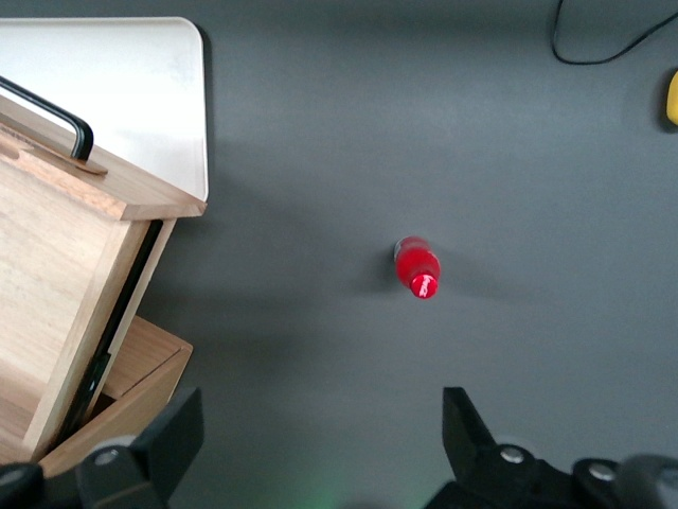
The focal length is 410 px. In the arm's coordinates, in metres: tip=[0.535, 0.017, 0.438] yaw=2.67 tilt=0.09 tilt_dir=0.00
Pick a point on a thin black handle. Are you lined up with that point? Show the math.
Thin black handle: at (83, 145)
Spot straight below the gripper: (362, 238)
Offset right in the image ~ -0.224 m
Offset up in the image ~ 0.116 m
Image right, in the arm's axes = (cos(yaw), sin(yaw)) = (cos(2.67), sin(2.67)) = (-0.891, 0.454)
Image up, in the arm's axes = (-sin(yaw), cos(yaw)) = (-0.454, -0.891)
Move = offset right * image right + offset up * image up = -0.224 * (-0.891, 0.454) + 0.116 * (-0.454, -0.891) = (0.147, -0.205) m
New position = tip + move = (0.535, 0.017) + (0.147, -0.205) = (0.682, -0.188) m
Length of the move = sqrt(0.147**2 + (-0.205)**2) = 0.252 m
Lined up (within 0.02 m)? 0.252 >= 0.02, so no
